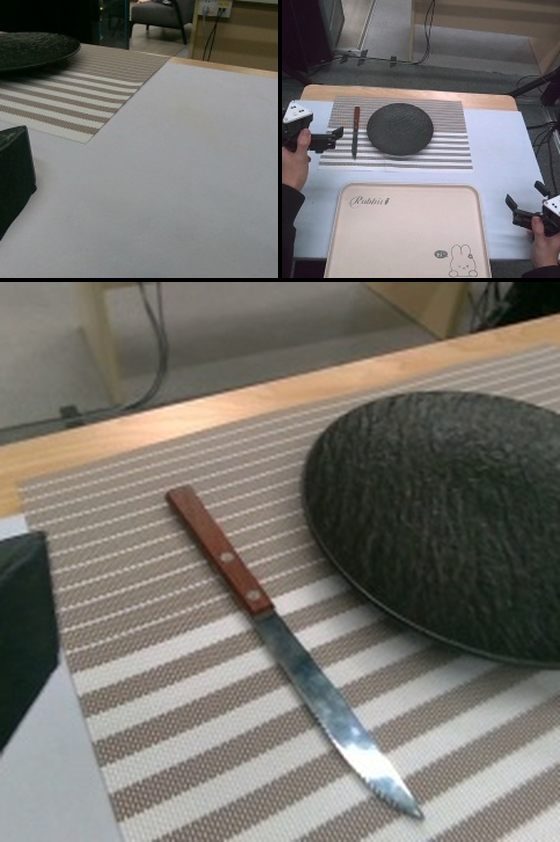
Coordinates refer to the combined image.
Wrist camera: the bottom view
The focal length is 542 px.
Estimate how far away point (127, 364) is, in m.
1.792
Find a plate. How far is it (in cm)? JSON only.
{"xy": [491, 517], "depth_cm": 30.3}
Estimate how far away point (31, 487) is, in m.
0.327
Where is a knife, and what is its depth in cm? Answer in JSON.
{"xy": [287, 647], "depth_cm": 24.8}
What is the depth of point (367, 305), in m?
2.160
